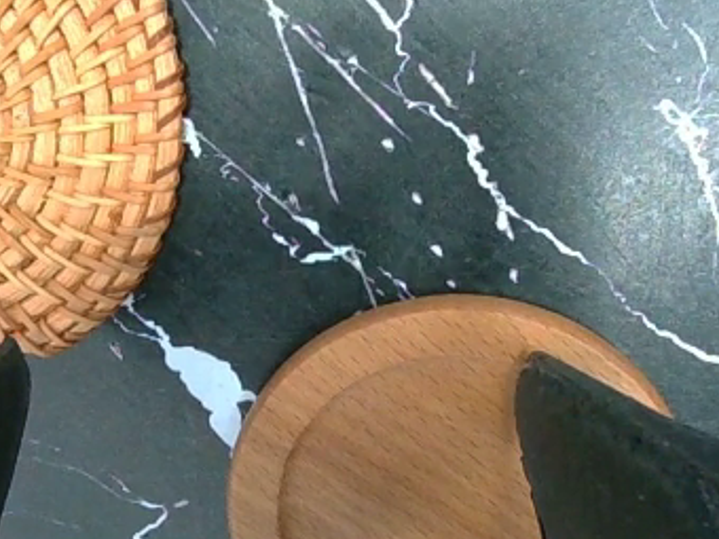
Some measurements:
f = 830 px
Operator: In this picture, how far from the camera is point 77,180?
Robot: 15.2 cm
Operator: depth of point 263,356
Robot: 16.5 cm
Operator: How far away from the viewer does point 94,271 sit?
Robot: 15.5 cm
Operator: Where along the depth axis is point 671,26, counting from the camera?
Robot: 14.4 cm
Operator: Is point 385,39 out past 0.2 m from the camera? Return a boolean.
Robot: False
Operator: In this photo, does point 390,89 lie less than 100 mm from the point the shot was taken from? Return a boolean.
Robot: False
